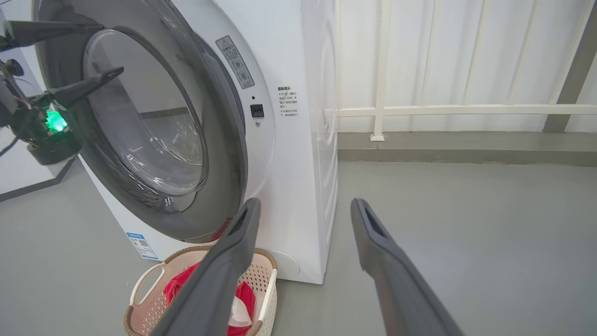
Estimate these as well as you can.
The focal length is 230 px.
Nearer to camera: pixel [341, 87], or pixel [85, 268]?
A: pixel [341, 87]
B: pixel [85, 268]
B
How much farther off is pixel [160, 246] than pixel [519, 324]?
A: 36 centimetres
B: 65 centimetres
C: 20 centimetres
C
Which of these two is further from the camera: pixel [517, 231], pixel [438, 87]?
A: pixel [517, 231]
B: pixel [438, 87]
B
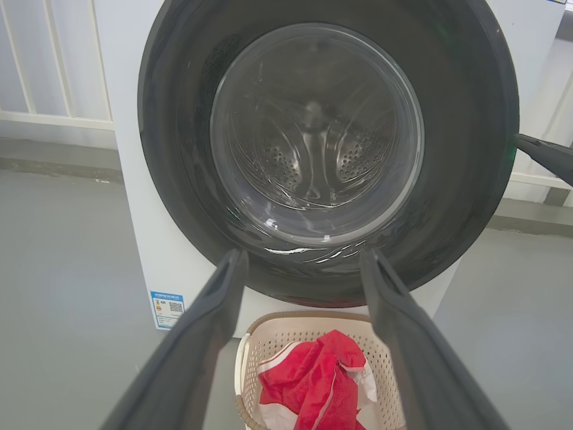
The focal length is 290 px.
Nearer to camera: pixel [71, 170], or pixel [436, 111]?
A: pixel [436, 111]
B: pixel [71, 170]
A
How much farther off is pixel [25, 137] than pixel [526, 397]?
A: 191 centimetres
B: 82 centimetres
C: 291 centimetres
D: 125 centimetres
B
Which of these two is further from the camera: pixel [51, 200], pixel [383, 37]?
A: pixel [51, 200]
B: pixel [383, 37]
A
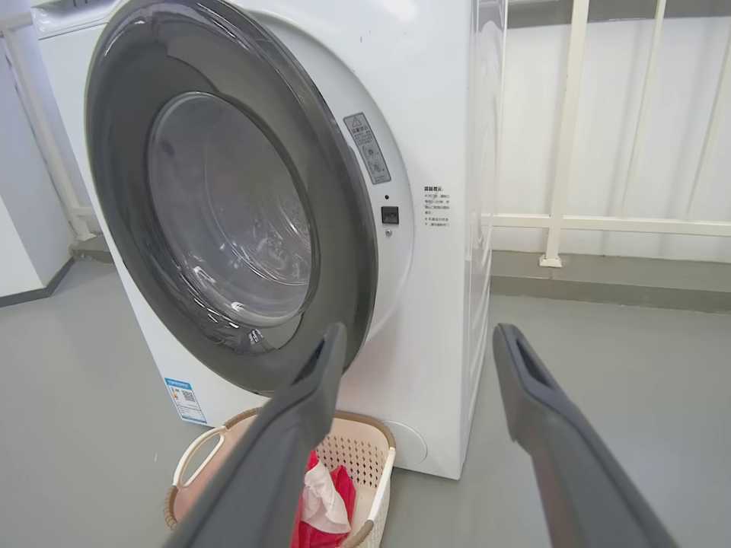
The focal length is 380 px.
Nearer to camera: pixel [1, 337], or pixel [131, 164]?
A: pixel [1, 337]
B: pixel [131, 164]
B
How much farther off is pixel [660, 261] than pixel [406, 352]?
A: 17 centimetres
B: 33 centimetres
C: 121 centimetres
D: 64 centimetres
D
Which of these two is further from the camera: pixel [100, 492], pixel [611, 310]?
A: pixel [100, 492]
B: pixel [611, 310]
B
